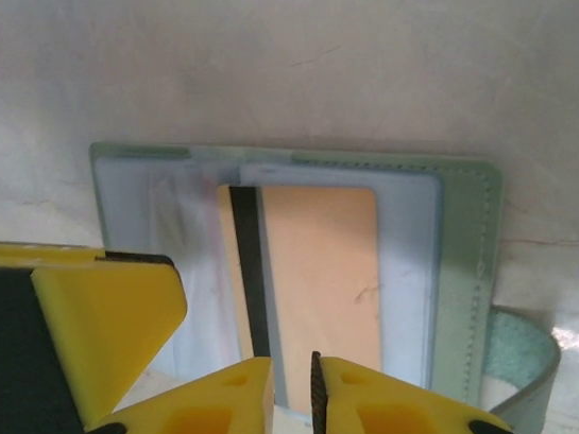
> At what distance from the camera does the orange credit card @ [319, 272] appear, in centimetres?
Around 12.9 cm.
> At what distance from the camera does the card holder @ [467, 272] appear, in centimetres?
Around 10.9 cm.
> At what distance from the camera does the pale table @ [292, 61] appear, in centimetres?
Around 12.2 cm.
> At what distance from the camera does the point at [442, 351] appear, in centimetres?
Around 11.8 cm.
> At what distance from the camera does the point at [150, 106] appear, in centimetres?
Around 15.6 cm.
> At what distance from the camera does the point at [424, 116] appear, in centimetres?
Around 10.8 cm.
